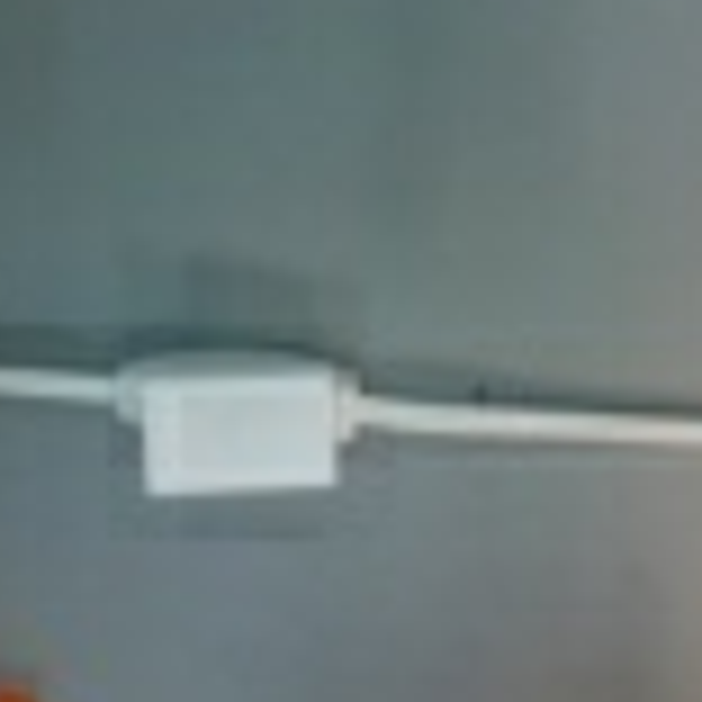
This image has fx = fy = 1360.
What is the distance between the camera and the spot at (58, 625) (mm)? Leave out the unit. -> 376
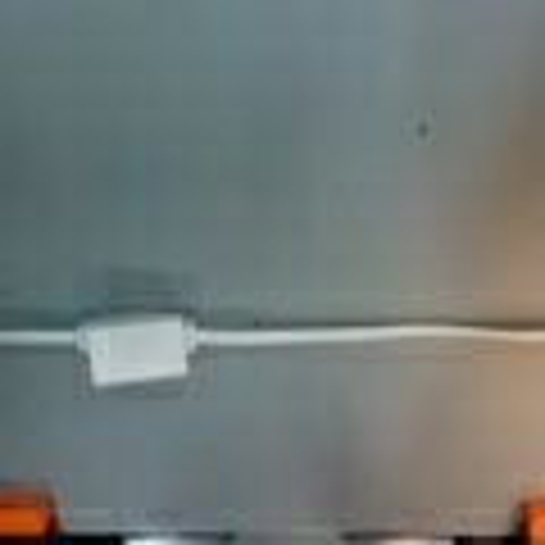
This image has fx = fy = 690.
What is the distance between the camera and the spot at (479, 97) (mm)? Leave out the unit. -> 306
